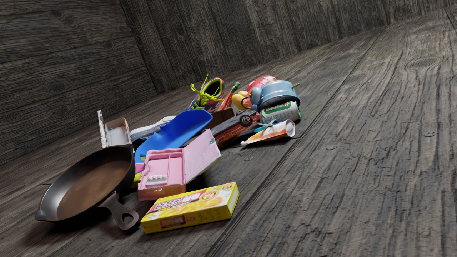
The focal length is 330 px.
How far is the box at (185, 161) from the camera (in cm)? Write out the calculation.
Opposite edges: (138, 184), (220, 154)
Actual span ≈ 18.9 cm
Apparent span = sqrt((220 - 138)^2 + (184 - 154)^2) = 87 px
Depth = focal length * actual span / apparent span = 330 * 18.9 / 87 = 71.7 cm
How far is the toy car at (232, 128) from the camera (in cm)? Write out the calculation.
Opposite edges: (215, 141), (259, 113)
Actual span ≈ 13.5 cm
Apparent span = sqrt((259 - 215)^2 + (141 - 113)^2) = 52 px
Depth = focal length * actual span / apparent span = 330 * 13.5 / 52 = 85.7 cm
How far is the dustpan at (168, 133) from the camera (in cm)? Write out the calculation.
Opposite edges: (137, 163), (202, 108)
Actual span ≈ 25.5 cm
Apparent span = sqrt((202 - 137)^2 + (163 - 108)^2) = 85 px
Depth = focal length * actual span / apparent span = 330 * 25.5 / 85 = 99.0 cm
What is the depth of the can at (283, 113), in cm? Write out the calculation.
Opposite edges: (260, 113), (300, 111)
Actual span ≈ 10.4 cm
Apparent span = sqrt((300 - 260)^2 + (113 - 111)^2) = 40 px
Depth = focal length * actual span / apparent span = 330 * 10.4 / 40 = 85.8 cm
